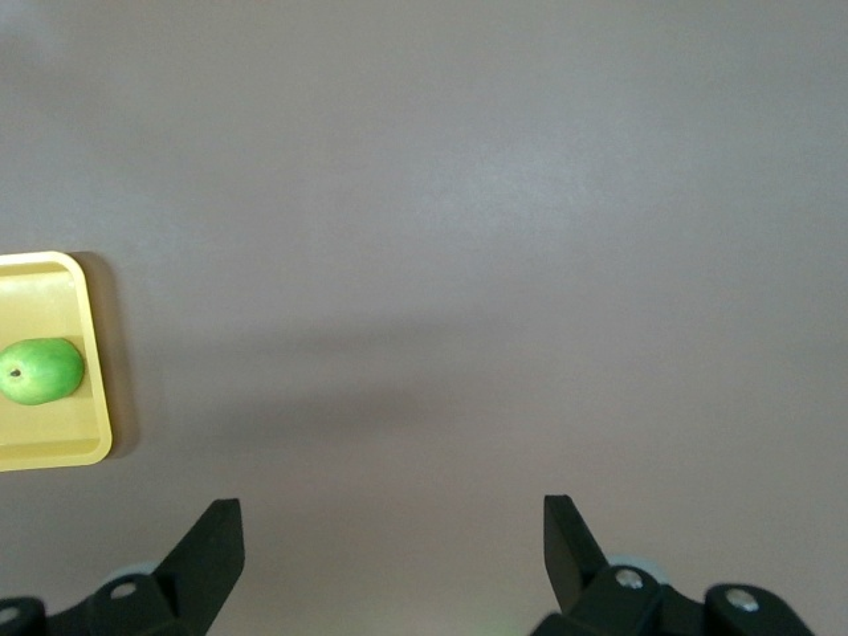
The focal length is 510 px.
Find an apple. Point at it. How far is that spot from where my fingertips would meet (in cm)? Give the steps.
Where the fingertips would meet: at (393, 506), depth ≈ 16.4 cm
Apple: at (40, 370), depth ≈ 57.5 cm
Forward = object depth − fingertip depth = 57.5 − 16.4 = 41.1 cm
Right of the fingertips ≈ -42.7 cm
Down from the fingertips ≈ -0.3 cm
Total distance = √(forward² + right² + down²) = √(41.1² + (-42.7)² + (-0.3)²) = 59.3 cm
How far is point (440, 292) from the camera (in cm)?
61.2
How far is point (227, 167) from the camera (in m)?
0.599
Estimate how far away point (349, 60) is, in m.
0.577
